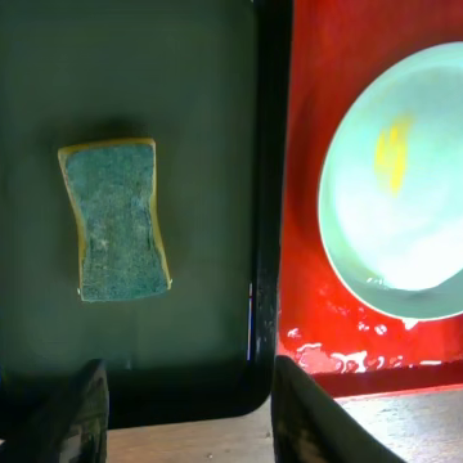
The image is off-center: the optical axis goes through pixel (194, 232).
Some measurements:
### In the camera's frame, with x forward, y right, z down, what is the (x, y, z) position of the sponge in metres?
[0.235, -0.048, -0.036]

